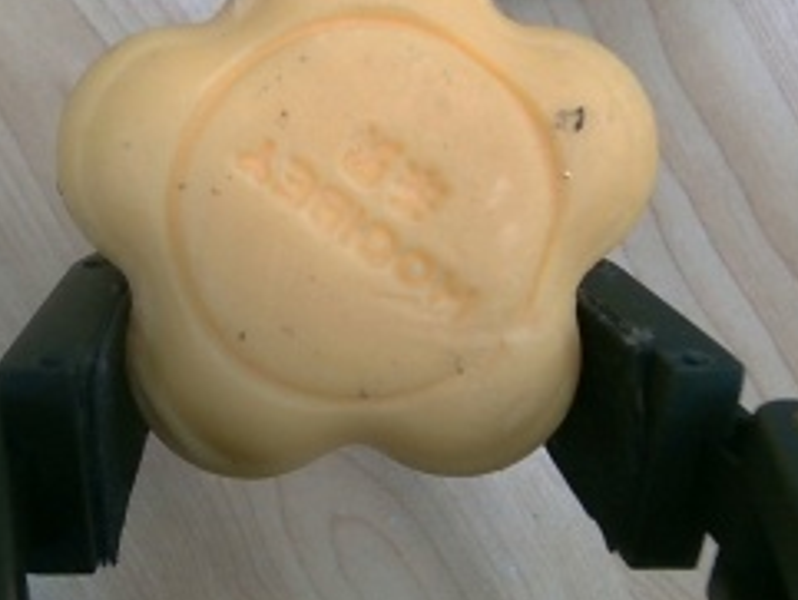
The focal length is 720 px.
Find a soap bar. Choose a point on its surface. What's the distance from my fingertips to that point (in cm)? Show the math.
Where the fingertips would meet: at (353, 316), depth ≈ 11.2 cm
Soap bar: at (359, 157), depth ≈ 6.8 cm
Ahead = object depth - fingertip depth = 6.8 - 11.2 = -4.4 cm
Right of the fingertips ≈ -0.3 cm
Down from the fingertips ≈ -1.8 cm
Total distance = √(ahead² + right² + down²) = √((-4.4)² + (-0.3)² + (-1.8)²) = 4.8 cm
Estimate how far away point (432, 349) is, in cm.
7.1
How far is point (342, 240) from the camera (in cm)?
6.9
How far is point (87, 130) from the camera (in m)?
0.071
